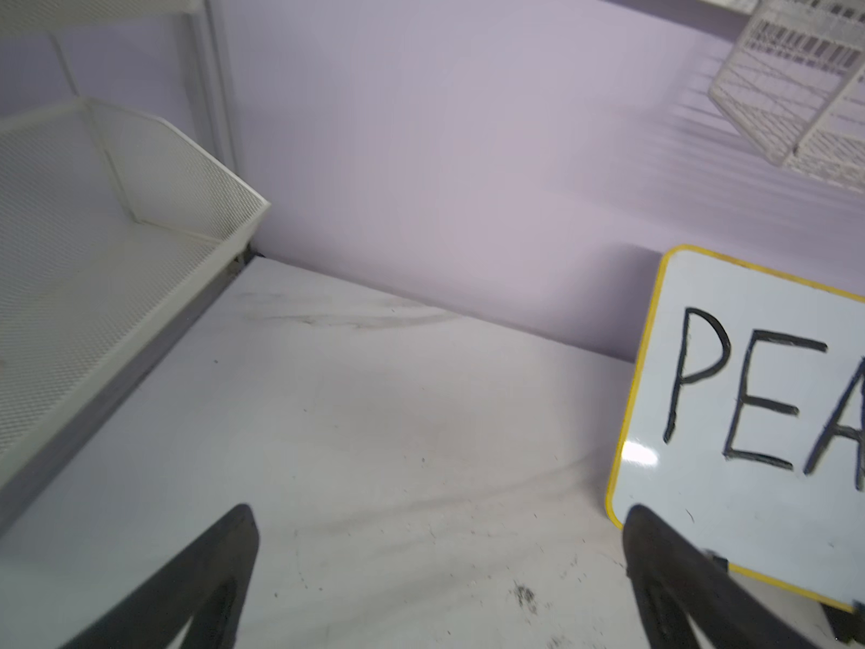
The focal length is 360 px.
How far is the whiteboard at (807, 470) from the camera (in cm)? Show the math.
Actual span ≈ 27.5 cm
Opposite edges: (775, 579), (860, 298)
Span in pixels = √((860 − 775)² + (579 − 298)²) = 294 px
Depth = focal length × actual span ÷ span in pixels = 360 × 27.5 ÷ 294 = 33.7 cm
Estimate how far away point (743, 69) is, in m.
0.327
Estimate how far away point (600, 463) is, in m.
0.421
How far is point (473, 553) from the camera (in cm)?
33.1
